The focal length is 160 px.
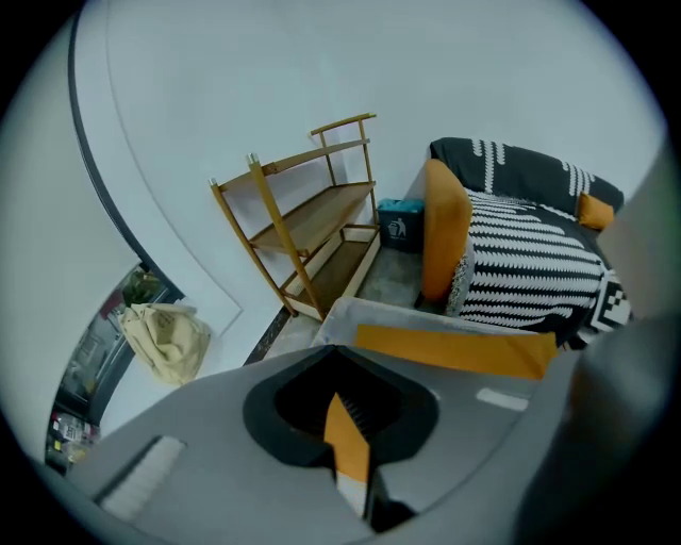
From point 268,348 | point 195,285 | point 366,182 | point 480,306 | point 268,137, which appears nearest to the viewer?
point 195,285

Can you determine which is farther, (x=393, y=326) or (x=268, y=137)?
(x=268, y=137)

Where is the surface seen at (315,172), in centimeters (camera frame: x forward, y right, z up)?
(81.8, -13.3, 55.6)

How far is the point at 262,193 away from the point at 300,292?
0.630 m

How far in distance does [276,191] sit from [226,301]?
1.617 ft

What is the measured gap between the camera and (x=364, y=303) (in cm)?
45.7

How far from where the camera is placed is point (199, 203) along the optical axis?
1.217 feet

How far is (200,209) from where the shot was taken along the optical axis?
0.377 meters

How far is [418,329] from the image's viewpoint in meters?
0.415

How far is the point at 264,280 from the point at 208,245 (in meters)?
0.273

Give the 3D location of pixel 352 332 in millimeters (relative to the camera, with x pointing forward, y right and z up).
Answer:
(515, 45, -204)

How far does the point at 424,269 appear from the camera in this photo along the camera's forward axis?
52.6 cm

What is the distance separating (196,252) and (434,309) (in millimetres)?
951

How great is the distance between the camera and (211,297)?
439 millimetres

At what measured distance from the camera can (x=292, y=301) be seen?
720 mm

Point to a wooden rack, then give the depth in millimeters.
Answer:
(319, 214), 627 millimeters

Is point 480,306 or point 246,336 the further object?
point 246,336

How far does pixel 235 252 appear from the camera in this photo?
0.512m
